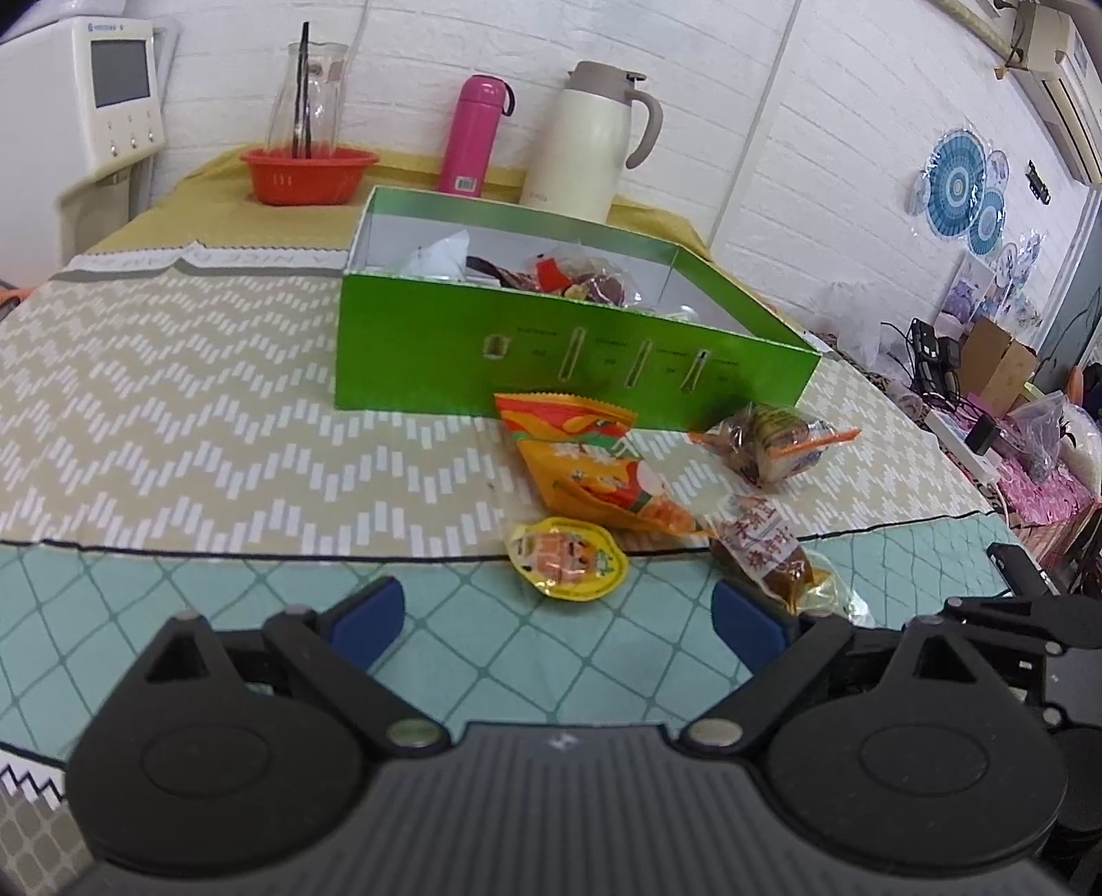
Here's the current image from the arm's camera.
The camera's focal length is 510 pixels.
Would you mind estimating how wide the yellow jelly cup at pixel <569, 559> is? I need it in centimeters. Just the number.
4.4
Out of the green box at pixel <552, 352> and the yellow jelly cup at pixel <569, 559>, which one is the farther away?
green box
